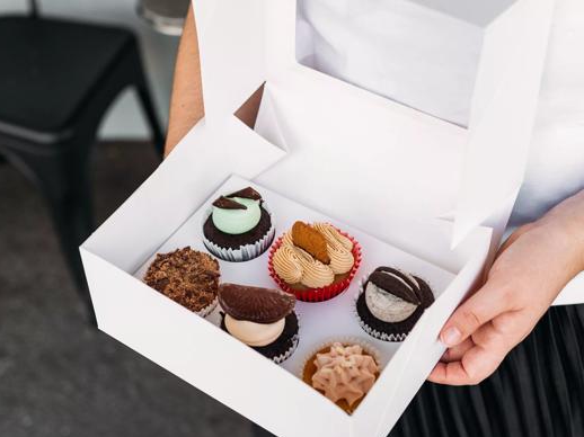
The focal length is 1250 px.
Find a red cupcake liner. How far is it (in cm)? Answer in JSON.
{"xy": [323, 291], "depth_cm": 96.3}
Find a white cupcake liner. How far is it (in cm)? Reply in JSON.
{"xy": [345, 342], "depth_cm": 93.1}
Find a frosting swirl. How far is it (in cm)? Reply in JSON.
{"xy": [311, 266], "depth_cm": 95.4}
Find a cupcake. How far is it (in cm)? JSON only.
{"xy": [315, 261], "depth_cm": 95.8}
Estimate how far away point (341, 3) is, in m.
0.875
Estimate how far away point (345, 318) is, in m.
0.952
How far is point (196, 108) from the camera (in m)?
0.994
